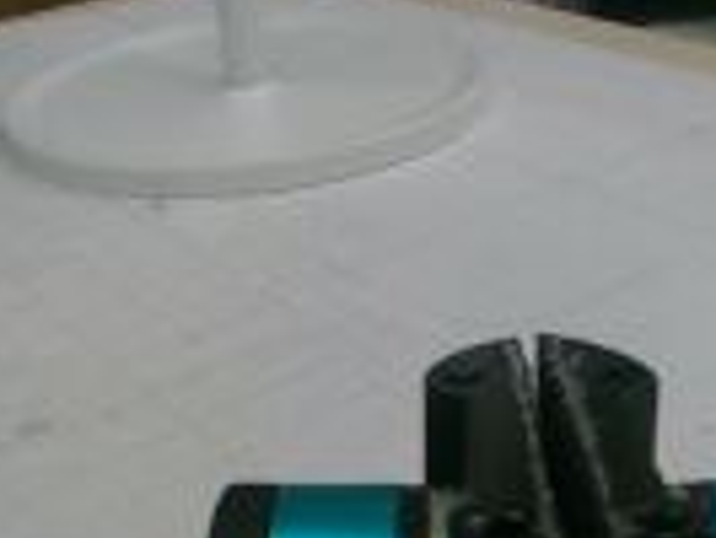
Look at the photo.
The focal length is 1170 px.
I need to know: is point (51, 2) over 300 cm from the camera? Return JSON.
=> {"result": false}
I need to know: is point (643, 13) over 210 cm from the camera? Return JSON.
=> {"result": true}
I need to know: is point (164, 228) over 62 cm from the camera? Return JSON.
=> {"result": false}
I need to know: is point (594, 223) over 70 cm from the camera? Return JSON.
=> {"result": false}
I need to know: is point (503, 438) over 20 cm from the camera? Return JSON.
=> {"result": false}
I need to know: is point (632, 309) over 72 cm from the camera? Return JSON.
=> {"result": false}
